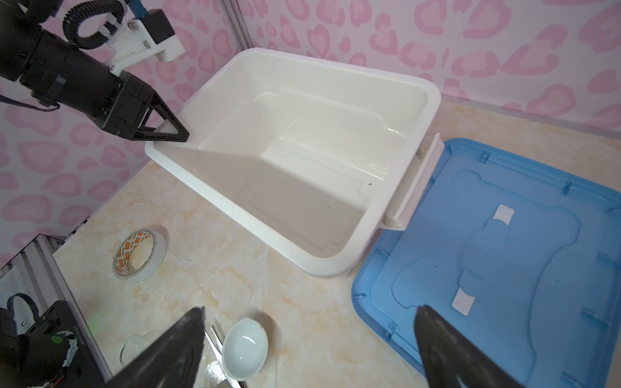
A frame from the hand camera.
[request] gripper right or left of the blue lid?
[reply] left
[request] When the white tub at (307, 131) is moved to the blue lid, does it go right or left in the photo?
[reply] right
[request] Judging by depth from the camera, is the white tub at (307, 131) farther or closer than the blue lid?
[reply] farther
[request] To get the blue lid to the white tub at (307, 131), which way does it have to go in the frame: down or up?
[reply] up
